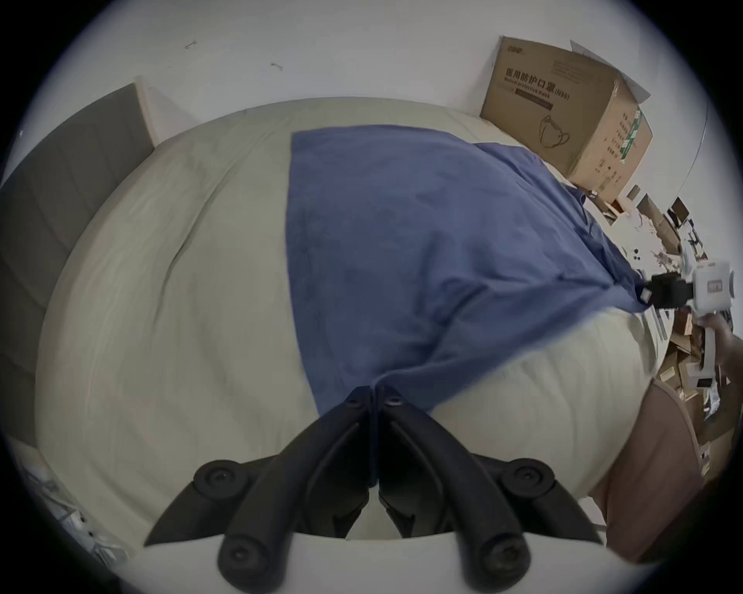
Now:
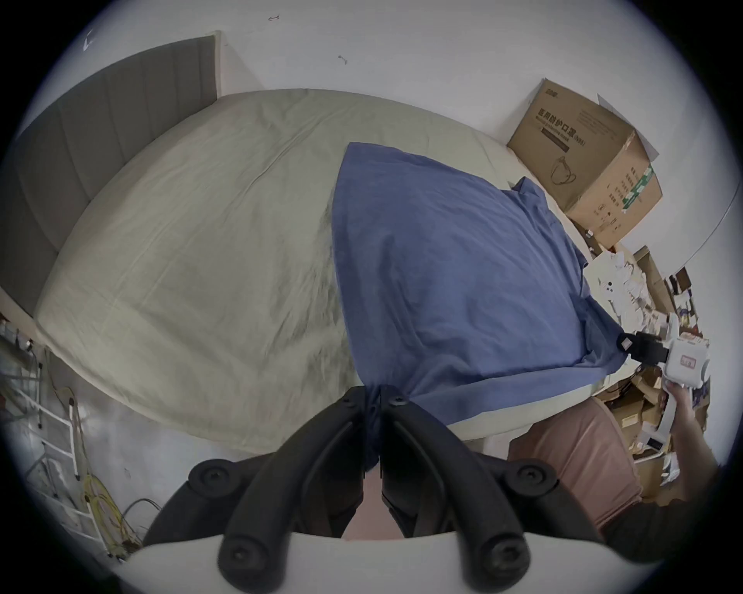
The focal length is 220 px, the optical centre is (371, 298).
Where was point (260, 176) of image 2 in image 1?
[179, 251]
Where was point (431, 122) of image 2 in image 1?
[395, 109]
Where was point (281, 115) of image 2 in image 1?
[213, 146]
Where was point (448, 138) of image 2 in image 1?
[421, 121]
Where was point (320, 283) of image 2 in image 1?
hidden
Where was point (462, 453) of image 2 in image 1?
on the gripper
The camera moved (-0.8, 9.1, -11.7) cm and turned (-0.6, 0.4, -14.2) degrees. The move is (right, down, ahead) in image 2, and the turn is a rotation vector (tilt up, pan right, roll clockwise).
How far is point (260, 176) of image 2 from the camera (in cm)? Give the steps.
Same point in image 1: (179, 251)
Lens distortion: too large to triangulate
Depth by eye ≈ 28.2 cm
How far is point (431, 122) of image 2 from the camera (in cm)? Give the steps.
Same point in image 1: (395, 109)
Lens distortion: too large to triangulate
Depth by eye ≈ 63.7 cm
